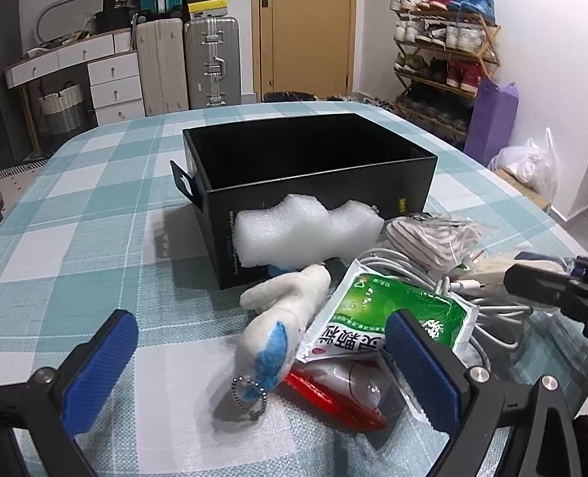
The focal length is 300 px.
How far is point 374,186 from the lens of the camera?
19.1cm

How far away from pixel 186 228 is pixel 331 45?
2.596m

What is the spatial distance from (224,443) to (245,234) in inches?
4.21

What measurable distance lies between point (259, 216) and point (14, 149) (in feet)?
7.737

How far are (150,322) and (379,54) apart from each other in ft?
8.547

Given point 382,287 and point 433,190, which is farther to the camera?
point 433,190

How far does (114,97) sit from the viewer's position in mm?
1476

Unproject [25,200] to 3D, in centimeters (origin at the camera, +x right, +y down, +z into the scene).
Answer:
(-34.5, -4.6, 26.1)

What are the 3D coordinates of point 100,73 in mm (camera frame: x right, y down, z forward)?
(-1191, -1036, 1339)

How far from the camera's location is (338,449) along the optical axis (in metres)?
0.114

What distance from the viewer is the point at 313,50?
2164 mm

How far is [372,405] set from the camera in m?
0.116

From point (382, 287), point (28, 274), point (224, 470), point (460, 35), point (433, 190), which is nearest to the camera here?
point (224, 470)

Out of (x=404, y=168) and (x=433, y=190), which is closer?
(x=404, y=168)

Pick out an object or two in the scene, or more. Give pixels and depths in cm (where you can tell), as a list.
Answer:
- red packet (337, 392): 12.4 cm
- green packet (378, 297): 14.6 cm
- open black box (308, 166)
- white foam block (303, 233): 15.8 cm

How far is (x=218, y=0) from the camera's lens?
4.568ft

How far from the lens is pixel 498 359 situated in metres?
0.146

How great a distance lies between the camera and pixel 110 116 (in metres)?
1.543
